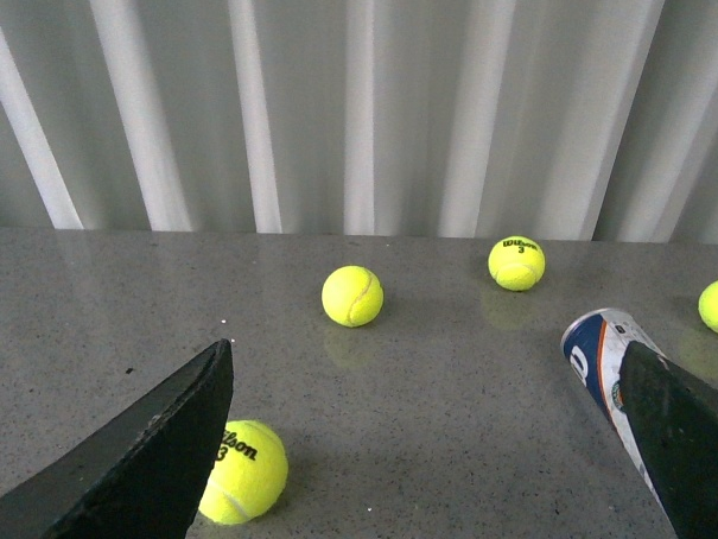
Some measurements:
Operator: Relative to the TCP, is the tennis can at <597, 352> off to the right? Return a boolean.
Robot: true
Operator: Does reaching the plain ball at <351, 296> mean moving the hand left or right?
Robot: left
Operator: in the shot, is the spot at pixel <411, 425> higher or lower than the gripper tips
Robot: lower
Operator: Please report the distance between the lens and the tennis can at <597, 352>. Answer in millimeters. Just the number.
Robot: 382
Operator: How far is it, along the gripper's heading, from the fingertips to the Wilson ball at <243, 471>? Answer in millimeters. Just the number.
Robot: 121
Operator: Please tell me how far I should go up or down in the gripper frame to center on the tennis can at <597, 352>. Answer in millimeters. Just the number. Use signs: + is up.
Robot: -186
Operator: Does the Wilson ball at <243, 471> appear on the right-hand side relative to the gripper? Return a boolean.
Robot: false
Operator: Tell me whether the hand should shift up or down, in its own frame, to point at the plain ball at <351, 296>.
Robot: down
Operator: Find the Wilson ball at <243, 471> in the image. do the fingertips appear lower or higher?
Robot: higher
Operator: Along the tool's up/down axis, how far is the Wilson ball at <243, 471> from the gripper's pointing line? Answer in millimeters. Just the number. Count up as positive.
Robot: -205
